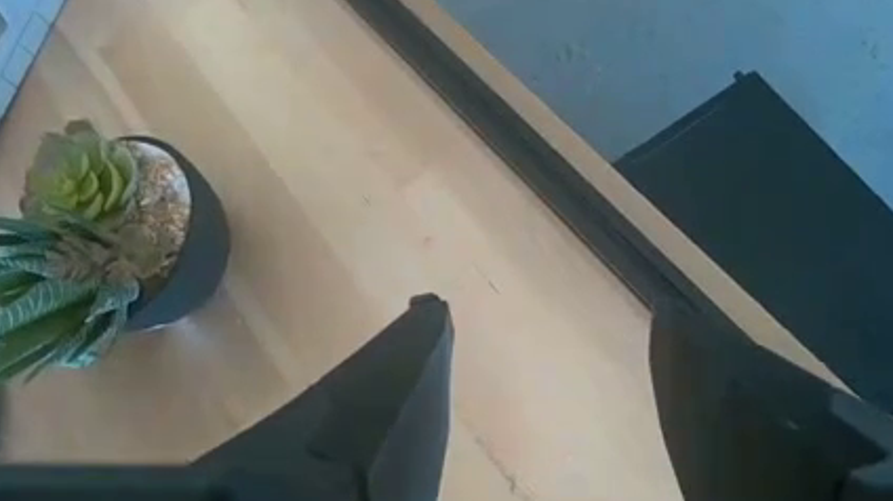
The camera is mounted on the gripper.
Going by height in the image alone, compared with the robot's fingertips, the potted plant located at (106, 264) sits higher.
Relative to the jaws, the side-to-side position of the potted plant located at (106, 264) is 18 cm to the left.
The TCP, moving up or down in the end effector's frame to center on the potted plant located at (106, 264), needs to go 6 cm down.
